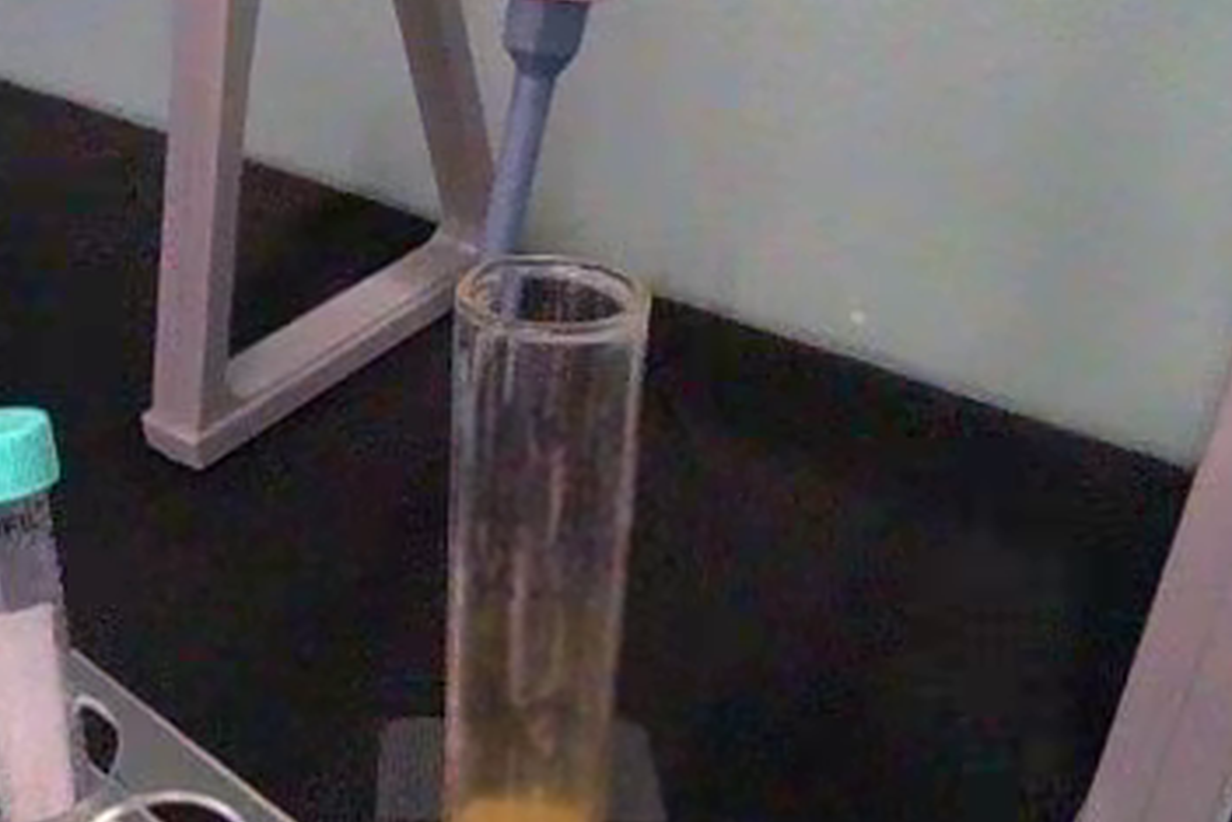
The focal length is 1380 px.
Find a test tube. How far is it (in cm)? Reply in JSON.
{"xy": [547, 344], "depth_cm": 11.1}
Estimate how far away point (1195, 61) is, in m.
0.366
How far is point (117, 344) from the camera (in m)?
0.492
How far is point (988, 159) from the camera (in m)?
0.413
